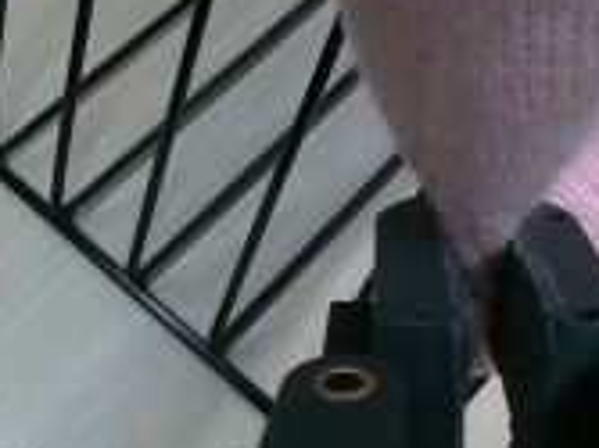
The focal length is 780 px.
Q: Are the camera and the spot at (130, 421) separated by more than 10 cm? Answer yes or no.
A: Yes.
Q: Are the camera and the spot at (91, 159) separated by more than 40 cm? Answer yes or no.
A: No.
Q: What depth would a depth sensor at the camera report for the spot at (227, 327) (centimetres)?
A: Roughly 23.4 cm.
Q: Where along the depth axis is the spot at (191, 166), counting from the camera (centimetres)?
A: Roughly 25.9 cm.
